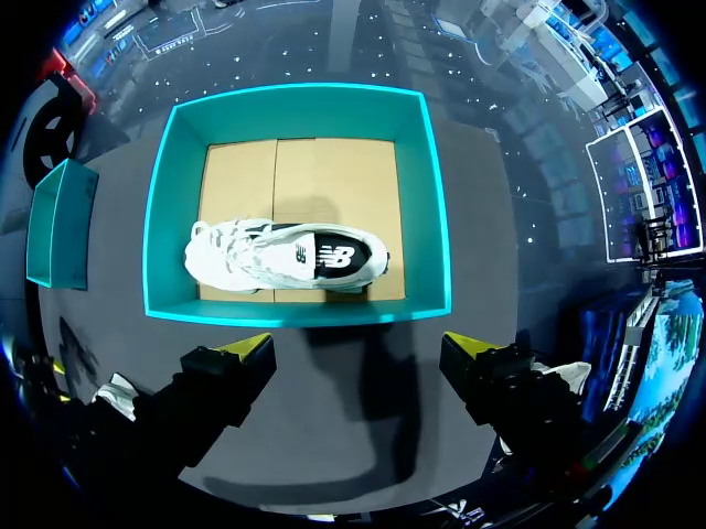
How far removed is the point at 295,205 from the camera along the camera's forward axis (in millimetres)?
364

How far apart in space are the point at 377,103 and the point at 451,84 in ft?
3.60

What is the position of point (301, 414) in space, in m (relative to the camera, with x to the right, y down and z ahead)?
(-0.100, 0.288, 0.338)

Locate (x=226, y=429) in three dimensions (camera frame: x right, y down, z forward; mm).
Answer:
(-260, 348, 311)

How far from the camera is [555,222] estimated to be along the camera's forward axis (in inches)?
46.94

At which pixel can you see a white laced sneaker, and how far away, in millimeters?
(287, 255), 267 millimeters

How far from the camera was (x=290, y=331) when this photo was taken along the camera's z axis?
350 mm

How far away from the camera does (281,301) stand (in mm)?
350

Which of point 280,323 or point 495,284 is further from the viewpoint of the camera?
point 495,284

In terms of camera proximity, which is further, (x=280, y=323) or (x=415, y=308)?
(x=415, y=308)

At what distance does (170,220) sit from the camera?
256mm

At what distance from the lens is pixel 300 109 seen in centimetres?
29.2

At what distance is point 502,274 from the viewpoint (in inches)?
16.47

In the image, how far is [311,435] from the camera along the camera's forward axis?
13.21 inches

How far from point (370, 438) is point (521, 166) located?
4.887 ft

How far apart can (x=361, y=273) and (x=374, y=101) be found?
241mm

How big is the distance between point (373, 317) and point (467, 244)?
0.897ft

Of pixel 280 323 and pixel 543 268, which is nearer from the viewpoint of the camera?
pixel 280 323
